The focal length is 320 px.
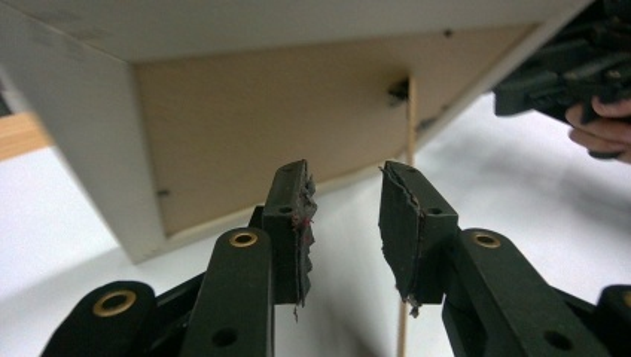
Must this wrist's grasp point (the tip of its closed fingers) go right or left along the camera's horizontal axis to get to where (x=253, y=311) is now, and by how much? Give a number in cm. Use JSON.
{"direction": "left", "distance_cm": 2.0}

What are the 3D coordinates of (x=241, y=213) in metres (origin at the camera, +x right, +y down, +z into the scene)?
(-0.055, 0.026, 0.240)

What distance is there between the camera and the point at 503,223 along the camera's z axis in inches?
11.60

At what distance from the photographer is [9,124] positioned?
32.1 centimetres

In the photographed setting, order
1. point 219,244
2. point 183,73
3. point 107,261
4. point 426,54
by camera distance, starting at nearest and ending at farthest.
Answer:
1. point 219,244
2. point 183,73
3. point 426,54
4. point 107,261

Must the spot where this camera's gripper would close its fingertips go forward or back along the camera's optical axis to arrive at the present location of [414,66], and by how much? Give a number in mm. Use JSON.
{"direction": "forward", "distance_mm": 55}

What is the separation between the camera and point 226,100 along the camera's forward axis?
0.13 m

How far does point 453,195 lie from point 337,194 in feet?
0.38

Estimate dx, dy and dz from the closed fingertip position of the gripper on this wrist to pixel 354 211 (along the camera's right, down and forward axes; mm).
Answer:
(24, 26, 166)

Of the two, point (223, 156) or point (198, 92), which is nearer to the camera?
point (198, 92)

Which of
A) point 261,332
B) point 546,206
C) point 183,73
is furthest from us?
point 546,206

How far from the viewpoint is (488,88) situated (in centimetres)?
22.9

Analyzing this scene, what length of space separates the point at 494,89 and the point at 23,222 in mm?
349

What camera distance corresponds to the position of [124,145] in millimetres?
119

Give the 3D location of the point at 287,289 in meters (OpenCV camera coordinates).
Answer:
(-0.007, 0.028, 0.080)

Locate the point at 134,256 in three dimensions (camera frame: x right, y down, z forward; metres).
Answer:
(-0.116, 0.050, 0.205)

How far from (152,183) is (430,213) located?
4.99 inches

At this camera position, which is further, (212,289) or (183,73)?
(183,73)

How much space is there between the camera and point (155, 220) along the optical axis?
183 millimetres

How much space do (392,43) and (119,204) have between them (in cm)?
14.4

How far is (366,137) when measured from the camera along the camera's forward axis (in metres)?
0.23

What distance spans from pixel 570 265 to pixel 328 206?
0.692ft

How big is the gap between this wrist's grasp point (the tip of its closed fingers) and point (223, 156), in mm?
77

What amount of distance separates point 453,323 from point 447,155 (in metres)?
0.32

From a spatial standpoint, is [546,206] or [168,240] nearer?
[168,240]

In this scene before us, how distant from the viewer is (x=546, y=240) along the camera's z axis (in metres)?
0.29

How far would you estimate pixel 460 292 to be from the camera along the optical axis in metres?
0.07
